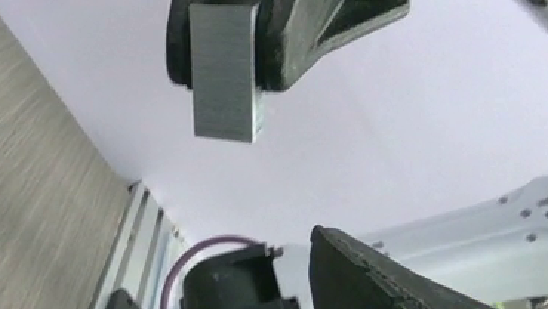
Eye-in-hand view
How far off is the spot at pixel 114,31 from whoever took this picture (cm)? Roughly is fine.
approximately 66 cm
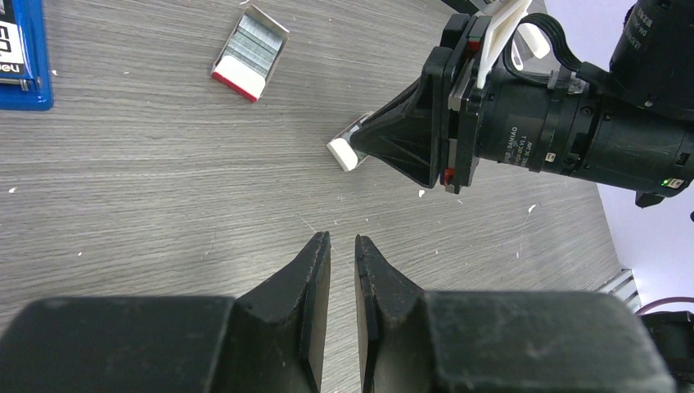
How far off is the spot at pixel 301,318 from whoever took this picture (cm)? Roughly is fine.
approximately 7 cm
